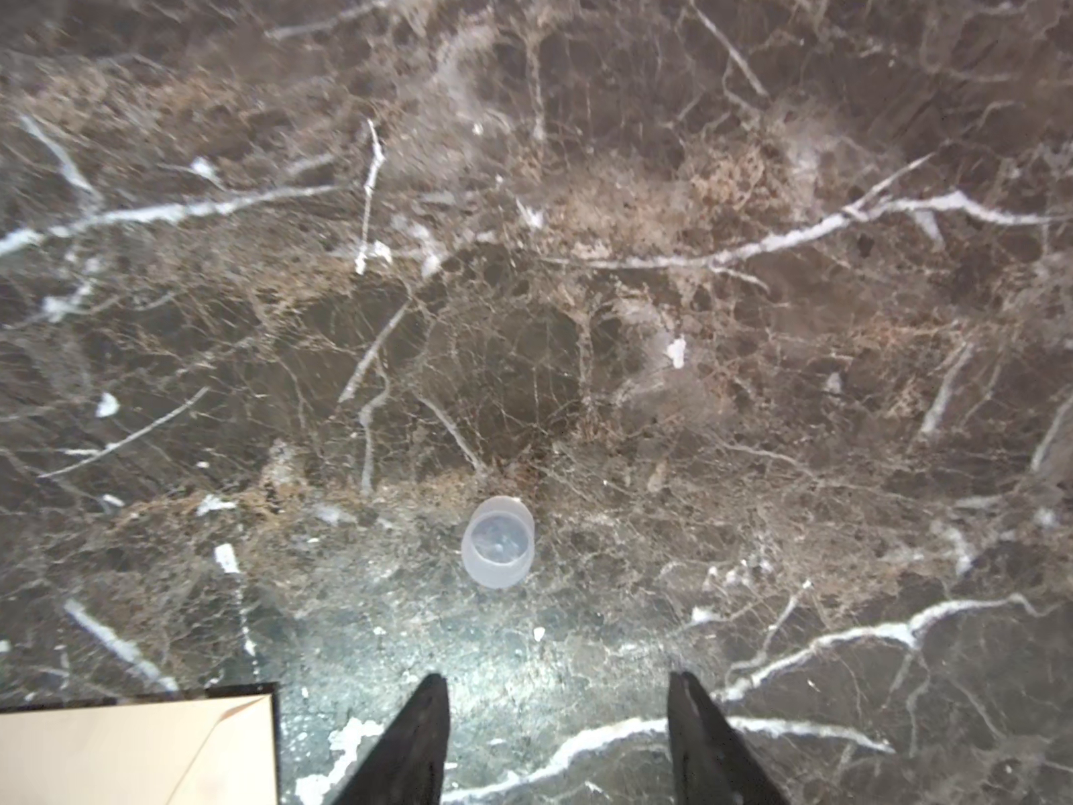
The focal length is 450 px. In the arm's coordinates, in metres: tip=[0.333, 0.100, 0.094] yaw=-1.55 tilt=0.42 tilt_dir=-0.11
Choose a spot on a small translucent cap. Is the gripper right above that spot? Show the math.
Small translucent cap: pixel (497, 541)
Going straight down, the gripper lands at: (539, 529)
Gap right in the image ≈ -0.016 m
Gap up in the image ≈ 0.002 m
Image right, in the arm's axes = (cos(yaw), sin(yaw)) = (cos(-1.55), sin(-1.55)) = (0.021, -1.000)
Image up, in the arm's axes = (-sin(yaw), cos(yaw)) = (1.000, 0.021)
Move = gap right × image right + gap up × image up = -0.016 × (0.021, -1.000) + 0.002 × (1.000, 0.021) = (0.002, 0.016) m
New position = tip + move = (0.333, 0.100) + (0.002, 0.016) = (0.335, 0.116) m
Distance to move = √(0.002² + 0.016²) = 0.016 m
Lined up (within 0.02 m)? 0.016 < 0.02, so yes
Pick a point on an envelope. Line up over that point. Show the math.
Envelope: pixel (113, 750)
Going straight down, the gripper lands at: (539, 529)
Gap right in the image ≈ -0.157 m
Gap up in the image ≈ -0.072 m
Image right, in the arm's axes = (cos(yaw), sin(yaw)) = (cos(-1.55), sin(-1.55)) = (0.021, -1.000)
Image up, in the arm's axes = (-sin(yaw), cos(yaw)) = (1.000, 0.021)
Move = gap right × image right + gap up × image up = -0.157 × (0.021, -1.000) + (-0.072) × (1.000, 0.021) = (-0.075, 0.155) m
New position = tip + move = (0.333, 0.100) + (-0.075, 0.155) = (0.258, 0.255) m
Distance to move = √((-0.075)² + 0.155²) = 0.172 m
Lined up to begin with (within 0.02 m)? 0.172 ≥ 0.02, so no
